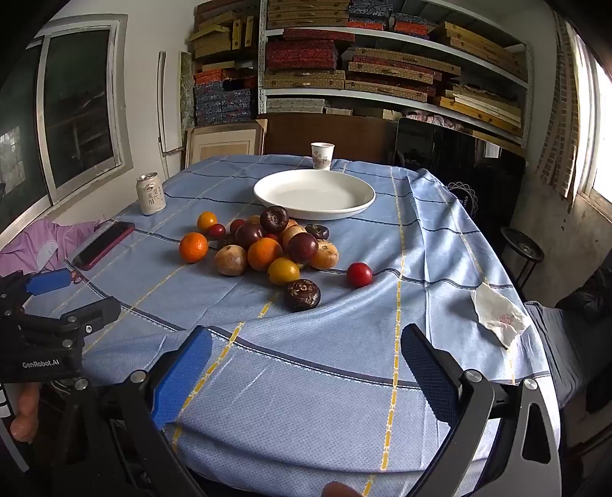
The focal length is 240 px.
Operator: Pulled directly away from the camera, would the dark fruit located at column 302, row 294 lead the way ahead of the paper cup?
Robot: no
Operator: Towing the dark fruit located at column 302, row 294 and the paper cup away from the lens together, is the dark fruit located at column 302, row 294 the trailing one?
Robot: yes
Operator: When a scanner sweeps this picture from top to bottom, does it reach the paper cup later than the dark fruit located at column 302, row 294?
Robot: no
